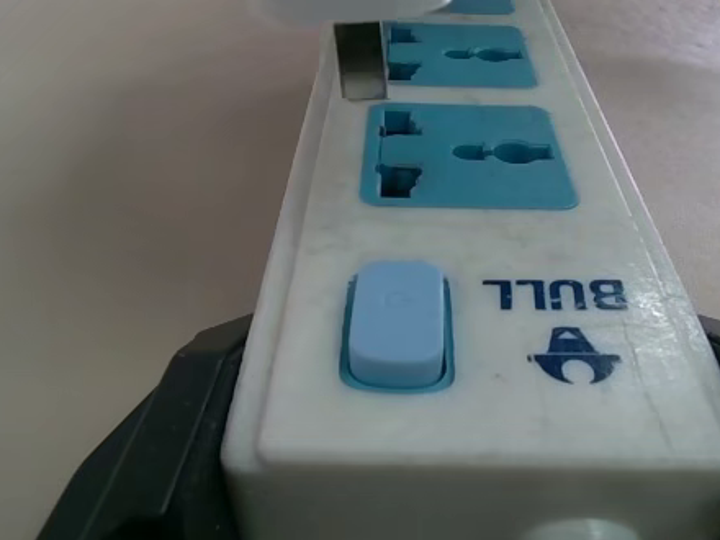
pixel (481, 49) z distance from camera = 14 cm
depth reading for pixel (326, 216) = 10 cm
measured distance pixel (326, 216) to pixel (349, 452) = 4 cm
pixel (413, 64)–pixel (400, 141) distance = 3 cm
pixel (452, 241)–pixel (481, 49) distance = 7 cm
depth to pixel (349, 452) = 7 cm
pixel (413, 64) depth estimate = 14 cm
